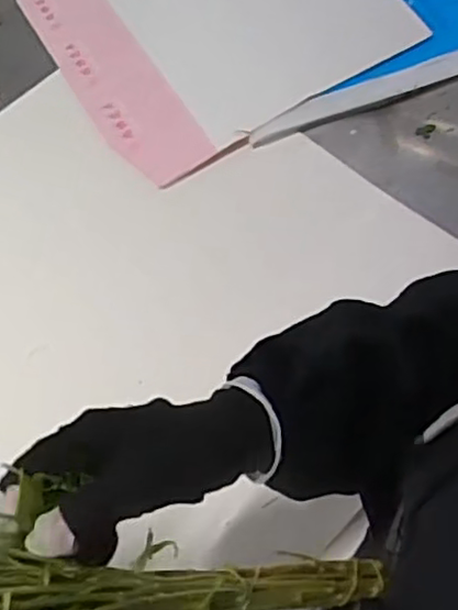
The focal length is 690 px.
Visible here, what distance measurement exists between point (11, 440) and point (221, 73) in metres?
0.587

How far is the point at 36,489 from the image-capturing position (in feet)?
1.156

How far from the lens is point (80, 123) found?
81.2cm

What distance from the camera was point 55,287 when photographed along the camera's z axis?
76.5 cm

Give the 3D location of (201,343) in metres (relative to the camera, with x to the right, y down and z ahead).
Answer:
(-0.028, 0.039, 0.745)

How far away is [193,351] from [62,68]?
1.315 ft

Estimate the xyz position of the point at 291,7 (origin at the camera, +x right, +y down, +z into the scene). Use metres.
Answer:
(0.089, -0.426, 0.950)

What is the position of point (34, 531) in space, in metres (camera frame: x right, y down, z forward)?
(-0.089, 0.104, 0.340)

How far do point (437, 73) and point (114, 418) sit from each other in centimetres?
62.7

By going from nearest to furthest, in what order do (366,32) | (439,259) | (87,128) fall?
(439,259) → (87,128) → (366,32)

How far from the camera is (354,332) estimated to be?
414mm

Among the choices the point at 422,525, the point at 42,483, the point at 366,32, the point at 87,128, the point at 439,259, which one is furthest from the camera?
the point at 366,32

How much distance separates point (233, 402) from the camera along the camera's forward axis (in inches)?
15.42

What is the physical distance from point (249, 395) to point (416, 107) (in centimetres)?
54.2

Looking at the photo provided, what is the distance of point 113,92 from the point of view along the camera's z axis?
2.722 feet

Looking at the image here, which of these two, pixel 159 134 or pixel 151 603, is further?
pixel 159 134

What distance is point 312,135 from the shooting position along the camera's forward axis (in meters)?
0.783

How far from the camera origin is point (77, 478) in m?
0.363

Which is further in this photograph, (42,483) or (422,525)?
(422,525)

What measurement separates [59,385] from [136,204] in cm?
20.9

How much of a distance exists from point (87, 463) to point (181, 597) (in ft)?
0.294

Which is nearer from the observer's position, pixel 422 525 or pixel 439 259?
pixel 422 525

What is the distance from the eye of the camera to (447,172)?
0.772 metres
